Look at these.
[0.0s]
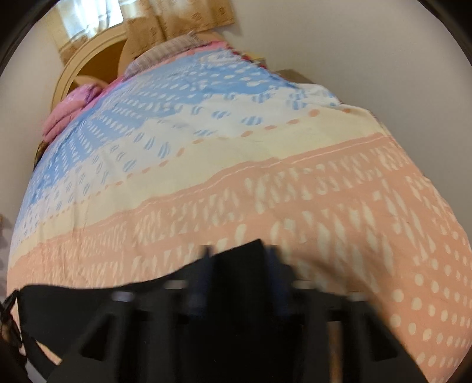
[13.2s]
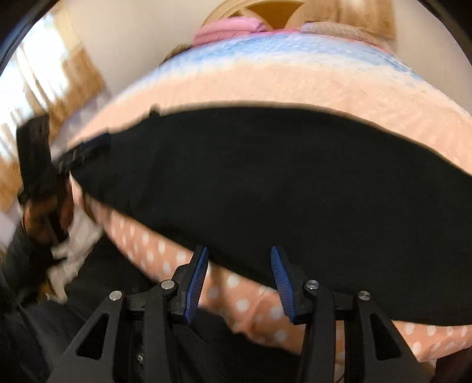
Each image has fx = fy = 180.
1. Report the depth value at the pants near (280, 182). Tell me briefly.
Roughly 139 mm.
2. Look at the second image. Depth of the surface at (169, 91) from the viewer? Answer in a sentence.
That's 416 mm.
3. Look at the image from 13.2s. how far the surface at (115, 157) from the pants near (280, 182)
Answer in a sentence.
I'd say 248 mm.
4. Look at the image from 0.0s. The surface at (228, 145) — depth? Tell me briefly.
Somewhere near 210 mm.
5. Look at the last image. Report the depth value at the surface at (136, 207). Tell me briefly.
Looks like 184 mm.
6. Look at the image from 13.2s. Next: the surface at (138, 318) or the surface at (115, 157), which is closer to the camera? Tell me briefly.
The surface at (138, 318), it seems.
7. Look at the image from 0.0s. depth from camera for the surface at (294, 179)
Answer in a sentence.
The camera is 158 mm from the surface at (294, 179).
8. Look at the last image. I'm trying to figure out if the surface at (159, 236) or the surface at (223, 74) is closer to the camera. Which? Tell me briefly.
Closer: the surface at (159, 236)
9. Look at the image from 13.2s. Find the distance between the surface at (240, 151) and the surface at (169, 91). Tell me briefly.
Roughly 416 mm.
